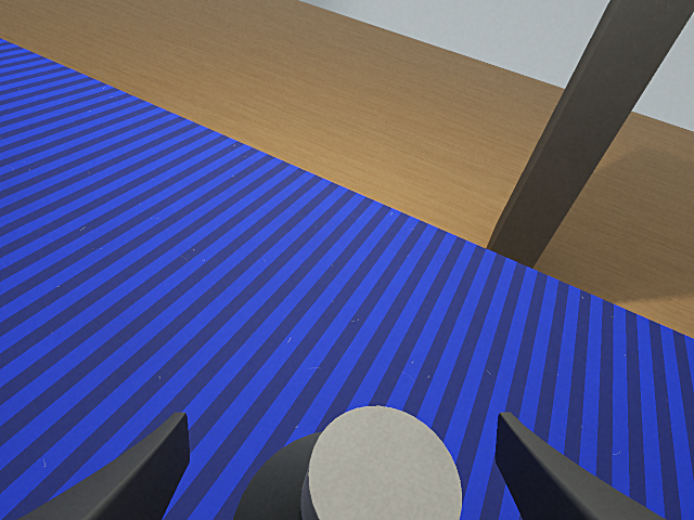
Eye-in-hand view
In the photo, the spot at pixel column 194, row 194 is found to the left of the gripper.
In the photo, the spot at pixel column 37, row 486 is found to the left of the gripper.
The distance between the lens and the spot at pixel column 342, row 404 is 24 cm.
